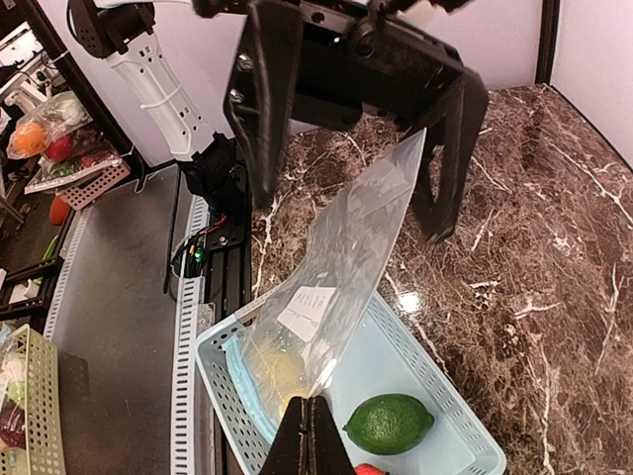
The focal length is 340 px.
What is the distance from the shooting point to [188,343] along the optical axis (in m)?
0.46

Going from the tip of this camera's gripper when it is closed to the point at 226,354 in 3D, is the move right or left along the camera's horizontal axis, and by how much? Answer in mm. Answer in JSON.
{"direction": "left", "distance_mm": 100}

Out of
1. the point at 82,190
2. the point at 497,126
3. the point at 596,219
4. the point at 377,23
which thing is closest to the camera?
the point at 377,23

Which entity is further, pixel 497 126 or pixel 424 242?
pixel 497 126

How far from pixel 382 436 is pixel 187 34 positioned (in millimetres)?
695

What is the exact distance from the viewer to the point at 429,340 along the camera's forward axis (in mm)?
380

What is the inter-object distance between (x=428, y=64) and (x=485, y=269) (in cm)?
35.3

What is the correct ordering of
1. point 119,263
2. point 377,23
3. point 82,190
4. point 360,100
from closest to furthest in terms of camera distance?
point 377,23 → point 360,100 → point 119,263 → point 82,190

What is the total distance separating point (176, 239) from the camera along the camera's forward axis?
0.59 meters

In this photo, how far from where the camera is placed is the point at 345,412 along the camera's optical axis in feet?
1.16

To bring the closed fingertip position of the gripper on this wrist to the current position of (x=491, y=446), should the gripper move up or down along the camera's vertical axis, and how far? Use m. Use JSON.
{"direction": "down", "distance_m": 0.129}

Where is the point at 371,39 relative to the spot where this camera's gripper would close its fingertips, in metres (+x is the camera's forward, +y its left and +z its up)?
(0.032, -0.027, 0.137)

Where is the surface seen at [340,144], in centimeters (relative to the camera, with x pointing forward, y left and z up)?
(62.8, -6.4, 17.8)

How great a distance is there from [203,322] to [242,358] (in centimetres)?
11.5

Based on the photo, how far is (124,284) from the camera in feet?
1.86

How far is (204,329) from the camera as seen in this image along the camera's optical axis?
0.47 m

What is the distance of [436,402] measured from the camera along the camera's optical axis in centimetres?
32.1

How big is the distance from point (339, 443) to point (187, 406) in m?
0.42

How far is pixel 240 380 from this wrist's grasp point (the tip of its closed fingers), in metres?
0.32

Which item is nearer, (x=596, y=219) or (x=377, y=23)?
(x=377, y=23)

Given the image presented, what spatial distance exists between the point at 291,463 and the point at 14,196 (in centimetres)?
402.9

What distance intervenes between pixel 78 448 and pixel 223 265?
0.41 meters

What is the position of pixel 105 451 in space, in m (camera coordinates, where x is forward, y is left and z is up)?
(0.381, 0.307, -0.324)

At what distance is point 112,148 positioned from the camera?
2.253ft

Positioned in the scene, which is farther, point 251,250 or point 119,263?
point 119,263

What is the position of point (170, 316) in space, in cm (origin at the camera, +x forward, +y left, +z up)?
(49.8, 21.6, -12.3)

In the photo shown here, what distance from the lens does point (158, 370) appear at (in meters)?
0.45
